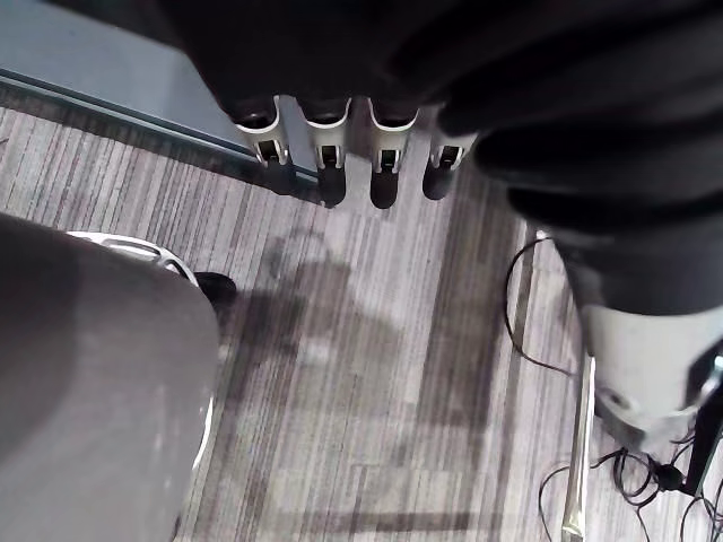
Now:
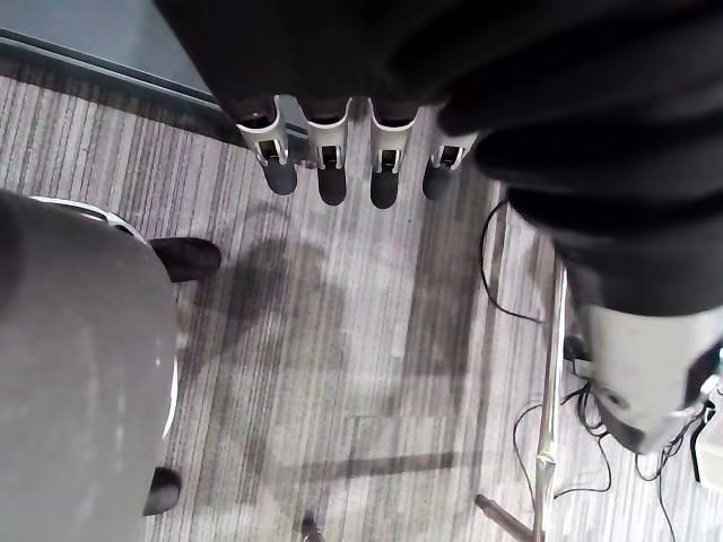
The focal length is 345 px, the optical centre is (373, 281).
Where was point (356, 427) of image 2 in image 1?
[363, 477]
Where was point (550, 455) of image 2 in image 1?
[577, 527]
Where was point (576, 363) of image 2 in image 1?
hidden
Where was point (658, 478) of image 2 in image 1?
out of view
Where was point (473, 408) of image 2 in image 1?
[494, 464]
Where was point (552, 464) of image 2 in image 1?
[579, 537]
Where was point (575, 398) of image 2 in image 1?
[611, 460]
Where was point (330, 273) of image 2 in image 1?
[343, 311]
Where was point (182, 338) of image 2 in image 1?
hidden
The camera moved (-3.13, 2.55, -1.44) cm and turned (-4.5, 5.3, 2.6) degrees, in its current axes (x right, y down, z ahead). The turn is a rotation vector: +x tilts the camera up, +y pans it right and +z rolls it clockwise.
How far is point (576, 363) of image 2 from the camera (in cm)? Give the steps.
Match in image 1: hidden, so can't triangulate
Estimated depth ~ 91.9 cm
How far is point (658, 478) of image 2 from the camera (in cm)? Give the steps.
Match in image 1: out of view, so can't triangulate
Estimated depth ~ 109.0 cm
